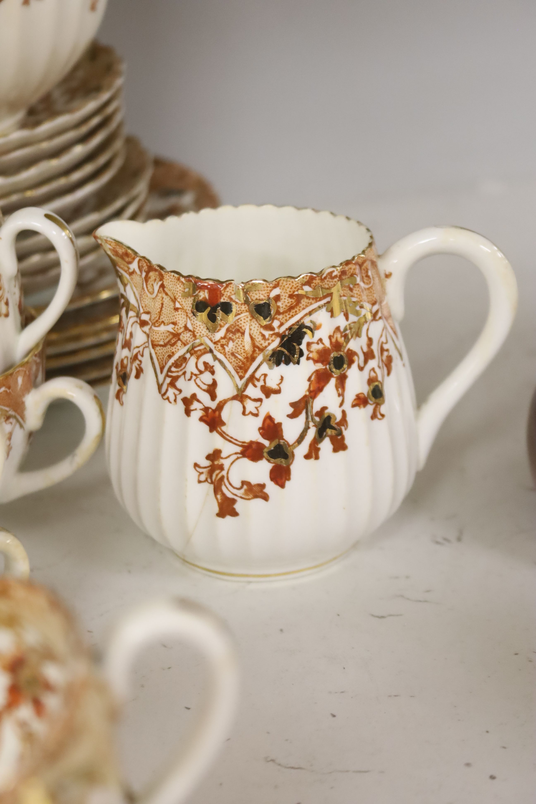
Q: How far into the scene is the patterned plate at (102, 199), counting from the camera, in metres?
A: Roughly 0.409 m.
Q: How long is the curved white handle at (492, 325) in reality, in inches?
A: Best guess, 2.5 in.
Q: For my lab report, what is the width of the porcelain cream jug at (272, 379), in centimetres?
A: 10.3 cm wide.
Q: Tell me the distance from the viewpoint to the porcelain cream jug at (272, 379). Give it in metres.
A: Maybe 0.303 m.
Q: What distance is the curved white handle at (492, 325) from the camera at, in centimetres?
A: 33.6 cm, roughly.
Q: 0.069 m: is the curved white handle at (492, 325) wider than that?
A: nope
